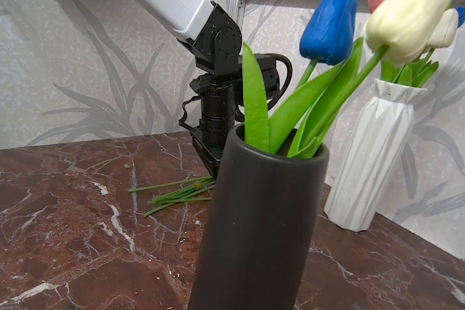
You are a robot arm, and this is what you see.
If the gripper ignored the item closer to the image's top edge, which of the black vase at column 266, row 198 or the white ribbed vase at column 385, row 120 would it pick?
the black vase
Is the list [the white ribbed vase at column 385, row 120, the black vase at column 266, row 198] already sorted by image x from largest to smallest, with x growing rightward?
yes
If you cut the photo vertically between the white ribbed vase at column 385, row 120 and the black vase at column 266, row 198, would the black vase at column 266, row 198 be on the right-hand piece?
no
